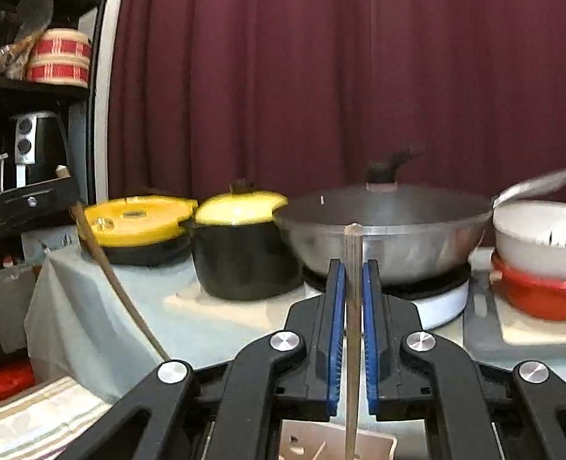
pixel 295,214 / pixel 557,237 distance (cm): 43.1
measured depth of pixel 150,27 (cm): 104.8
deeper of pixel 557,237 and pixel 321,79: pixel 321,79
pixel 118,142 distance from viewpoint (cm): 114.2
pixel 321,79 → pixel 138,110 length (cm): 65.3
distance camera to pixel 138,110 (cm): 112.3
